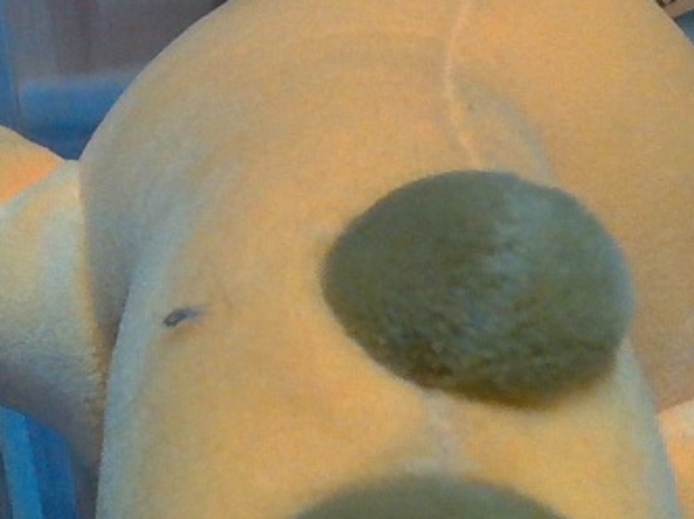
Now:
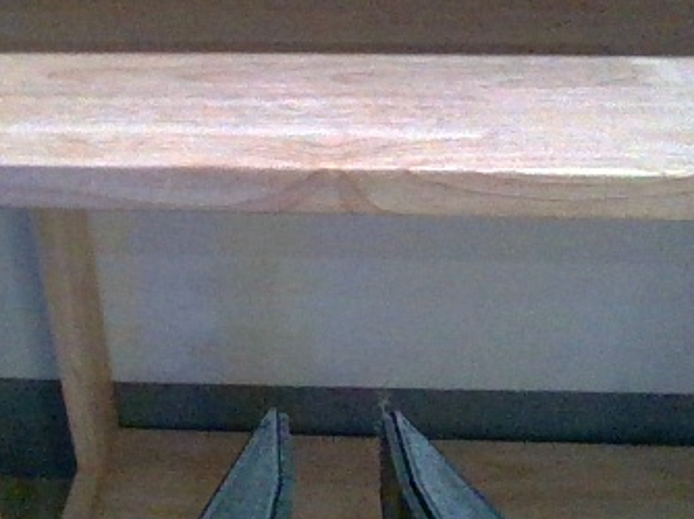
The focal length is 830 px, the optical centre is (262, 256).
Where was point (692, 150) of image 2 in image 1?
out of view
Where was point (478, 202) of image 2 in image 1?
out of view
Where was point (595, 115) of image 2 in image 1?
out of view
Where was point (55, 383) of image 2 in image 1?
out of view
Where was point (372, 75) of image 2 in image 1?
out of view
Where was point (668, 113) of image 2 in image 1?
out of view
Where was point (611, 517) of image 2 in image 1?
out of view
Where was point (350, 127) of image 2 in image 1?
out of view
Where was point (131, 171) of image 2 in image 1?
out of view
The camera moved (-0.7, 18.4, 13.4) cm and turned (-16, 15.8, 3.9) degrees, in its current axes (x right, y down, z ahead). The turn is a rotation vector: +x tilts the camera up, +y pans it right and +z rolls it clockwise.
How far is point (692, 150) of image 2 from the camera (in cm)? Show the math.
Same point in image 1: out of view, so can't triangulate
Depth by eye: about 26.6 cm
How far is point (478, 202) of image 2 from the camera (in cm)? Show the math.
Same point in image 1: out of view, so can't triangulate
Depth by eye: about 26.2 cm
